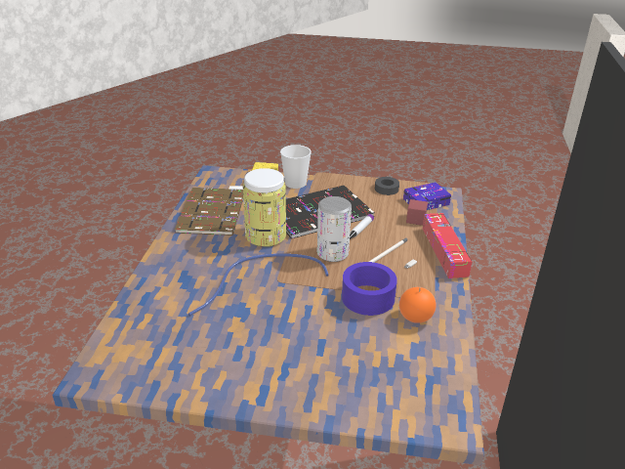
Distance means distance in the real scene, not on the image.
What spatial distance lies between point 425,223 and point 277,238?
0.325m

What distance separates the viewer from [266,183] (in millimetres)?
1262

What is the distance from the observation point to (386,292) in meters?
1.133

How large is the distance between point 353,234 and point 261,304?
0.287m

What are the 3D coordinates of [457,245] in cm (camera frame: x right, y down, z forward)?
(29.4, 2.3, 127.7)

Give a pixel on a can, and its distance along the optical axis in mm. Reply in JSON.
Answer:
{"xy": [333, 229], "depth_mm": 1241}

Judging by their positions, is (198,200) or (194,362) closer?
(194,362)

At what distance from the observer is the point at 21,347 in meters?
2.310

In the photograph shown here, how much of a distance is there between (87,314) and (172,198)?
914mm

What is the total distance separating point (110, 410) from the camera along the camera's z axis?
98.6 centimetres

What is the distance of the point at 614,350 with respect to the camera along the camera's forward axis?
1085 millimetres

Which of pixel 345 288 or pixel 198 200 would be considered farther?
pixel 198 200

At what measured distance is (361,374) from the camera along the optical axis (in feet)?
3.385

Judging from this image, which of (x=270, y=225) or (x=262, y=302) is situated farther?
(x=270, y=225)

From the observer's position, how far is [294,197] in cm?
148.4

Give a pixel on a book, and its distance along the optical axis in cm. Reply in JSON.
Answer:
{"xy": [210, 211], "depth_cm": 143.0}

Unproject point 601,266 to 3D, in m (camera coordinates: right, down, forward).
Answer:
(0.549, 0.060, 1.196)

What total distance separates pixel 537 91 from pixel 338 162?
6.251 ft

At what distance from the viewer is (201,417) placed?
96.1 cm
